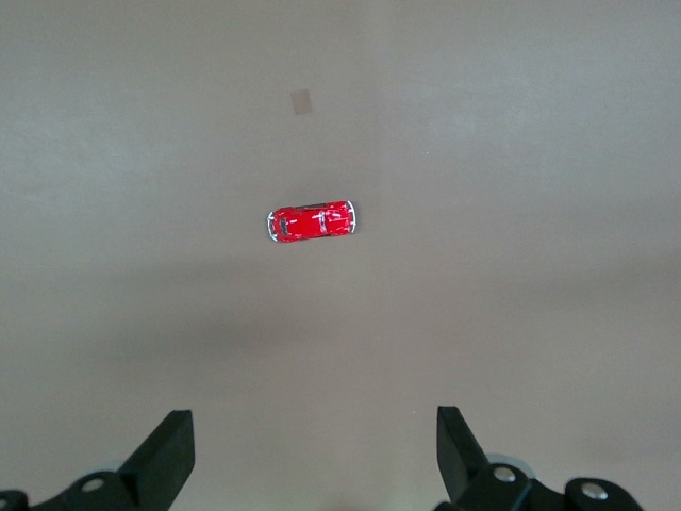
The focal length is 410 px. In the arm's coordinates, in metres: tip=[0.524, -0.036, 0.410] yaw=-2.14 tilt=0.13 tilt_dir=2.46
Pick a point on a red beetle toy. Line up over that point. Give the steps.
Red beetle toy: pixel (311, 223)
Where the gripper would land: (340, 241)
Offset right in the picture ≈ -0.038 m
Offset up in the picture ≈ 0.029 m
Picture right, in the arm's axes = (cos(yaw), sin(yaw)) = (cos(-2.14), sin(-2.14)) = (-0.539, -0.842)
Picture up, in the arm's axes = (-sin(yaw), cos(yaw)) = (0.842, -0.539)
Move = offset right · picture right + offset up · picture up = -0.038 · (-0.539, -0.842) + 0.029 · (0.842, -0.539) = (0.045, 0.016) m
New position = tip + move = (0.524, -0.036) + (0.045, 0.016) = (0.569, -0.020) m
Distance to move = √(0.045² + 0.016²) = 0.048 m
Lined up to begin with (within 0.02 m)? 0.048 ≥ 0.02, so no
